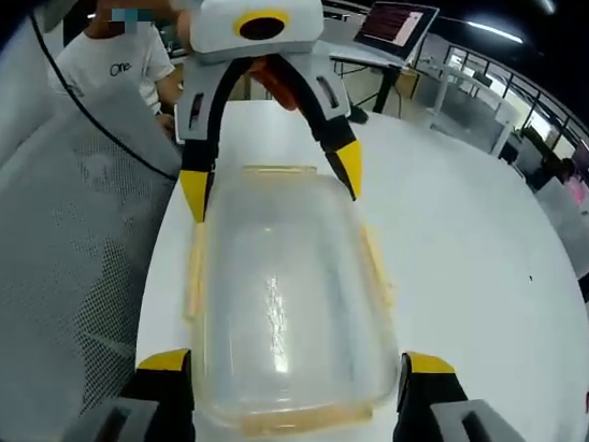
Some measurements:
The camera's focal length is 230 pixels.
Prompt: Determine the distance from the surface at <114, 353> to the surface at <259, 63>. No need to be exact. Spell it out.
Response: twenty-eight centimetres

Prompt: Determine the distance from the surface at <267, 356> to the surface at <170, 233>. No need to be exact. Spell it out.
Response: sixteen centimetres

Prompt: Determine the distance from the surface at <453, 159> to the surface at <293, 267>. No need to be exact. Spell it out.
Response: fifty-one centimetres

Prompt: Judging by depth only, is the surface at <293, 267> nearer to the viewer than the surface at <273, 347>? (yes/no)
Response: no

Prompt: how about the surface at <259, 63>, is it farther than 30 centimetres from the camera
(yes/no)
Response: no

Prompt: Compare the surface at <267, 356> with the surface at <170, 233>: which one is closer to the camera?
Response: the surface at <267, 356>

Prompt: Please tell me the depth of the surface at <114, 353> as seen from the camera. No need to be exact. Spell it out.
Response: thirteen centimetres

Prompt: Give me the depth of the surface at <453, 159>. No need to be exact. Spell it out.
Response: forty-four centimetres

